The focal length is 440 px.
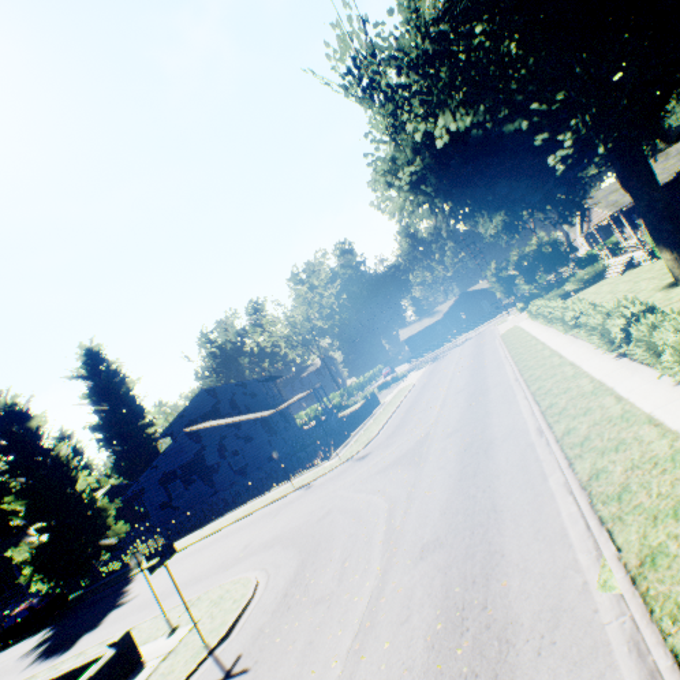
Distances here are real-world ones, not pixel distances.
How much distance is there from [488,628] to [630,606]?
6.45 ft

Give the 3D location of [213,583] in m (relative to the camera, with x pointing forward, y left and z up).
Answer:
(16.22, 4.37, -8.54)

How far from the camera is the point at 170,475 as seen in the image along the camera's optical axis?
118 feet

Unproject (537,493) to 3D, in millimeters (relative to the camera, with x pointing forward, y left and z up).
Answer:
(8789, -4026, -3096)

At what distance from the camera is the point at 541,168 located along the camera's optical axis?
1577cm

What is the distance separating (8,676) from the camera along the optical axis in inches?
824

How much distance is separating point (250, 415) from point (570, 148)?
103 feet

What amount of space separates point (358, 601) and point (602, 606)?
195 inches

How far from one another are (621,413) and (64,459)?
3703 cm

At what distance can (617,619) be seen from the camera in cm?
503

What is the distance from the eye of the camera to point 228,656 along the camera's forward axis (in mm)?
10003

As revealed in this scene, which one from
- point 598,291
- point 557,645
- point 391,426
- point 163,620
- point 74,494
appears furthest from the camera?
point 74,494

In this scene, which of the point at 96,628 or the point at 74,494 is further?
the point at 74,494

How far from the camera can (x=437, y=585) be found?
783cm

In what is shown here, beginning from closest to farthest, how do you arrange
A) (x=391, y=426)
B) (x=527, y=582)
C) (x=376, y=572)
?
(x=527, y=582) < (x=376, y=572) < (x=391, y=426)

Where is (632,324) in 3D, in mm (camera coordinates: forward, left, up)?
(13109, -9210, 503)

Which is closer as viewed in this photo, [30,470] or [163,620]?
[163,620]

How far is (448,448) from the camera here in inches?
600

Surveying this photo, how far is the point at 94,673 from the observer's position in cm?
1169

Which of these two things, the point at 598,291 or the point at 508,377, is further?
the point at 598,291

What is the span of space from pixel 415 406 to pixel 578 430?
18.5 metres

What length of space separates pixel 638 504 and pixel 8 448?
38.7m

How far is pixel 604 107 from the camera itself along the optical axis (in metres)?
13.4
